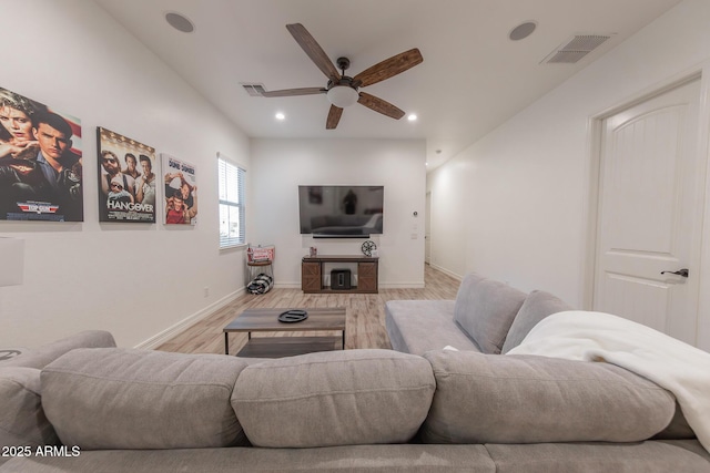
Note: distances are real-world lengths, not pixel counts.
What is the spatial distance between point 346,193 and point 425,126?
1.69 meters

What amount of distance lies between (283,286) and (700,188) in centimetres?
488

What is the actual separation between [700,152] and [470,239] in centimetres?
319

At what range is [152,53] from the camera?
2.36 m

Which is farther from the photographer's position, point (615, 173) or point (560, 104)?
point (560, 104)

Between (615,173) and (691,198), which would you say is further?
(615,173)

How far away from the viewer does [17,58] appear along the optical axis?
1.47 m

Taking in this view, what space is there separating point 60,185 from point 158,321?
1.43 metres

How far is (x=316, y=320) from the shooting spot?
2.08m

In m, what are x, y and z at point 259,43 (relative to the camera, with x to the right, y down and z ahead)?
(-0.84, -1.70, 2.19)

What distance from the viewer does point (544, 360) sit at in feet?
2.35

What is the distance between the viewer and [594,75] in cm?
242

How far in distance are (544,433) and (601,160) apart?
9.64ft

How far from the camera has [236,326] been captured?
6.36 feet

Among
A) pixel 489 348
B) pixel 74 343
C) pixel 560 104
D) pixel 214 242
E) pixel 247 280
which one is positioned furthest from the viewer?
pixel 247 280

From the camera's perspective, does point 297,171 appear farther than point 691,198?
Yes

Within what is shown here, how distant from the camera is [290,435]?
0.59m

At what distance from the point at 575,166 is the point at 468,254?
249 centimetres

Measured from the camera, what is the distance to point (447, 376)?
24.6 inches

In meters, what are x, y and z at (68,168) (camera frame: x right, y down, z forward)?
(-1.94, -0.46, 1.69)

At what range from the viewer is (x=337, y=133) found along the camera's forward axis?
4.29 m

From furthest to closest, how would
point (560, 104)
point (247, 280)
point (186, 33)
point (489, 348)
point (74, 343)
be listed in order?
point (247, 280) > point (560, 104) > point (186, 33) > point (489, 348) > point (74, 343)

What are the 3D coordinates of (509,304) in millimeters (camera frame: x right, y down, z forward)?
(999, 437, 1612)
